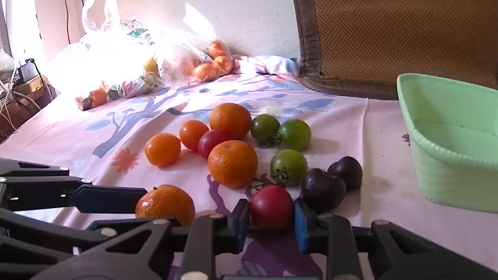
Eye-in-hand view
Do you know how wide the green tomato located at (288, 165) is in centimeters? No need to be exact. 3cm.
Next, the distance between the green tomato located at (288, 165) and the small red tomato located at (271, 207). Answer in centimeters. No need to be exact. 6cm.
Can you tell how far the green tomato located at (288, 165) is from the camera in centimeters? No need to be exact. 18cm.
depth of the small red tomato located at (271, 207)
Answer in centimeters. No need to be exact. 13cm.
